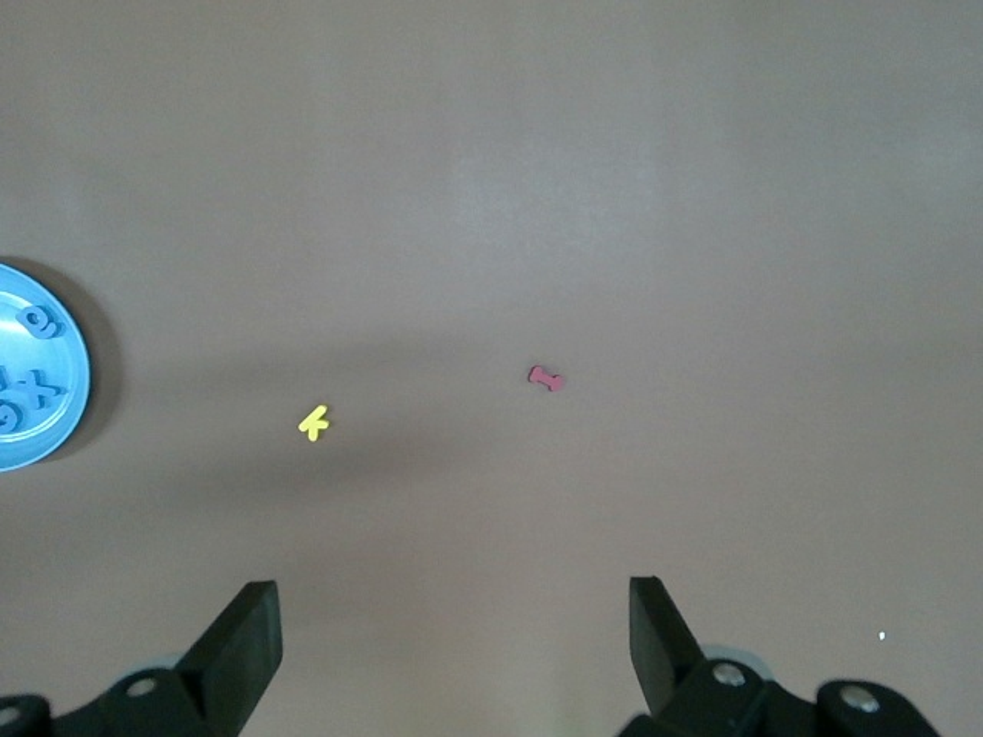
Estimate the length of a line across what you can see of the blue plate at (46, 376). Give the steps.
Physical size ≈ 15.4 cm
Opposite edges: (45, 289), (45, 455)
Apparent size = 455 - 289 = 166 px
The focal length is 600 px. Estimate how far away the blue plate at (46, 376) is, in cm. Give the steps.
Distance = focal length × physical size / apparent size = 600 × 15.4 / 166 = 55.7 cm
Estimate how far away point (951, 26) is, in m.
0.575
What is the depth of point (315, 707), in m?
0.641
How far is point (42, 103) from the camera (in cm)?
52.0
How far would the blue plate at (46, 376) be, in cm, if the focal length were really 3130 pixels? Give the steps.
Distance = focal length × physical size / apparent size = 3130 × 15.4 / 166 = 290.4 cm
